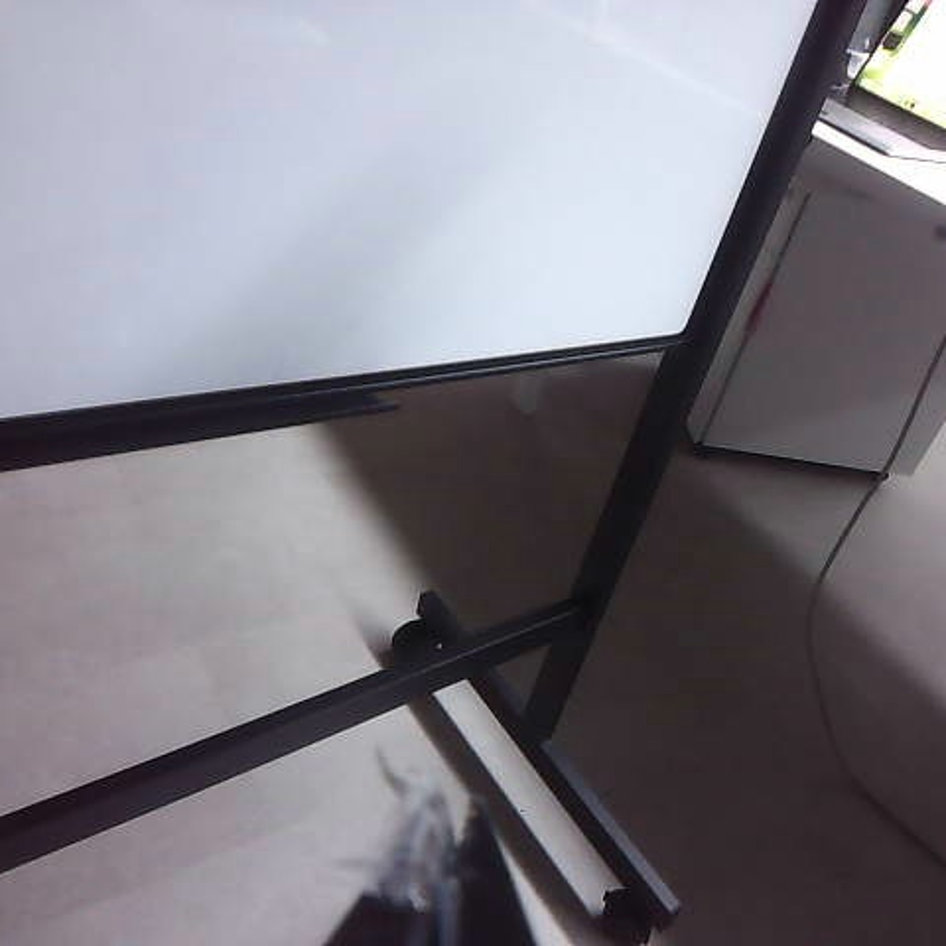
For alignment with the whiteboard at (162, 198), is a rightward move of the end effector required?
No.
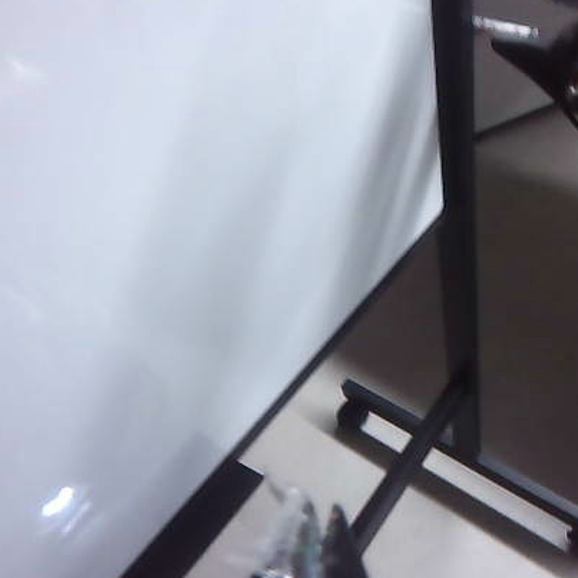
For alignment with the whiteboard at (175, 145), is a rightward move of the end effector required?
No.
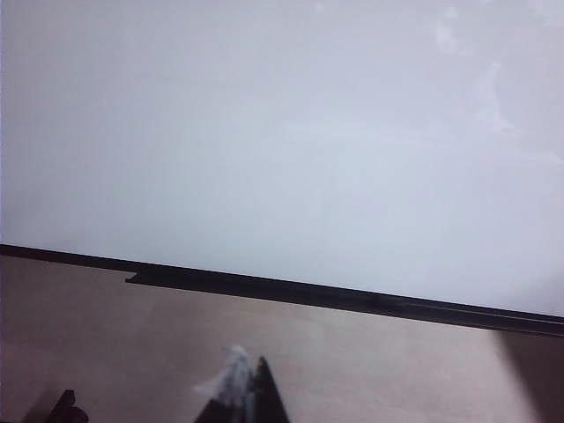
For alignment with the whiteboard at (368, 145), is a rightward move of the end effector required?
Yes.
